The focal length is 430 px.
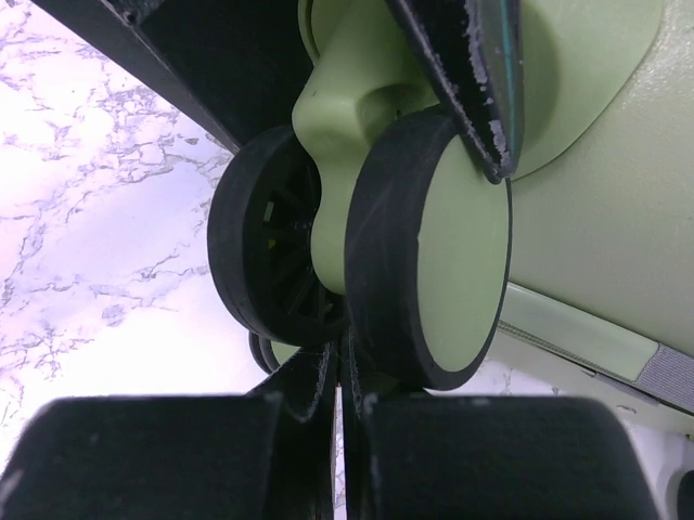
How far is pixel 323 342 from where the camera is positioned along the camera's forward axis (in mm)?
110

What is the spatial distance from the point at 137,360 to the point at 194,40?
8.19 inches

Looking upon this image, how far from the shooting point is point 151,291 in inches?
10.03

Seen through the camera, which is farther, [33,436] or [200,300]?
[200,300]

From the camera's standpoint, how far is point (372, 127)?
7.6 cm

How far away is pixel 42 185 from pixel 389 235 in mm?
283

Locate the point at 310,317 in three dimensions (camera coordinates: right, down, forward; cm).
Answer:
(-0.8, 1.4, 10.3)

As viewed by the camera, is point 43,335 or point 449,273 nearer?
point 449,273

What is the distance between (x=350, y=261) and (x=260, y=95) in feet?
0.166

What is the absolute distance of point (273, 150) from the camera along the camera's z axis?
0.084 meters

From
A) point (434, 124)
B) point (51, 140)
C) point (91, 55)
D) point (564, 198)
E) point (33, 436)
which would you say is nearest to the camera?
point (33, 436)

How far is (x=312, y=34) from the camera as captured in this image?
3.78 inches

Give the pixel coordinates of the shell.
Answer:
[591,206]

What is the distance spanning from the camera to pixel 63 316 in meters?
0.241

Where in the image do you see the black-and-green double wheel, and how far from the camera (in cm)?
(434, 248), 6.6 cm

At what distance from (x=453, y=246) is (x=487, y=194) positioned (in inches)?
0.68

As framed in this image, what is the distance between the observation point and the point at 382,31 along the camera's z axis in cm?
7.5

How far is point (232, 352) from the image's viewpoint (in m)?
0.253

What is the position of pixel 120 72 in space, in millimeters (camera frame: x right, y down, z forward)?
(-159, -134, 297)
